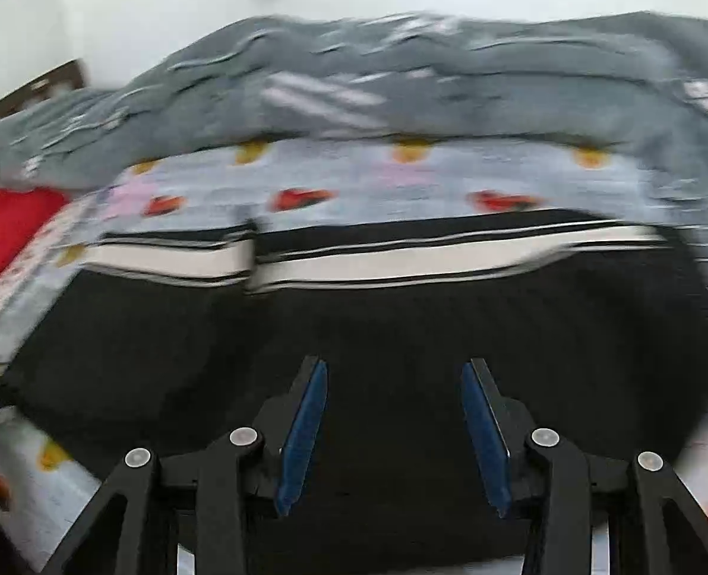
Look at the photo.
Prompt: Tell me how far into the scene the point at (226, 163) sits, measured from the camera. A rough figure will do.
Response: About 53 centimeters

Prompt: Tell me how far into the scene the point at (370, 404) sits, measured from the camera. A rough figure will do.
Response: About 20 centimeters

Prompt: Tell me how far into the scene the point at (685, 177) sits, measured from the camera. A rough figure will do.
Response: About 31 centimeters

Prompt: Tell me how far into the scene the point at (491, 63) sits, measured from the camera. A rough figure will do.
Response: About 36 centimeters

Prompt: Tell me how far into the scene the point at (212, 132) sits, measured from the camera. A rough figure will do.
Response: About 55 centimeters

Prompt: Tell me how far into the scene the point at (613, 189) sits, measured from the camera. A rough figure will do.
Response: About 35 centimeters

